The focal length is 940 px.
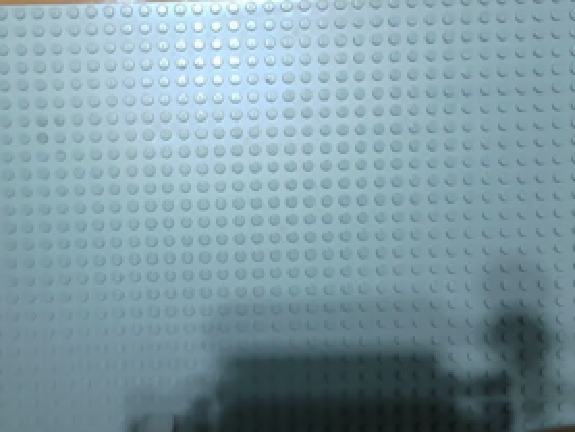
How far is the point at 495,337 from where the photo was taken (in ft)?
1.417

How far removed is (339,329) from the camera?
427 mm

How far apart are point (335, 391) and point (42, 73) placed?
0.638 ft

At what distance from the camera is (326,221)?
425mm

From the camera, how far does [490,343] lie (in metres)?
0.432

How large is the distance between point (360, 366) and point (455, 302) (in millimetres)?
52

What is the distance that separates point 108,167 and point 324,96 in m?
0.102

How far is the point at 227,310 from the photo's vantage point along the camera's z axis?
0.423 meters

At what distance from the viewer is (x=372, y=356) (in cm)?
42.8

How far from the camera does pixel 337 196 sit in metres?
0.425

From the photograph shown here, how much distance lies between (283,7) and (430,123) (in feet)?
0.276

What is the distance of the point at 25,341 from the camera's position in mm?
417

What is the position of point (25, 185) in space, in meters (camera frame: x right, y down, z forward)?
(-0.118, -0.014, 0.415)

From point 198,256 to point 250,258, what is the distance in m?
0.023

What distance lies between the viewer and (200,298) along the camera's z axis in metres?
0.422

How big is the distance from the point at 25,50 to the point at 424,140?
0.602 ft

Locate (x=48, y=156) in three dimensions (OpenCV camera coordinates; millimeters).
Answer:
(-107, -27, 415)

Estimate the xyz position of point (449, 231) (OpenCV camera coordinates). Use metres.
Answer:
(0.072, 0.007, 0.429)
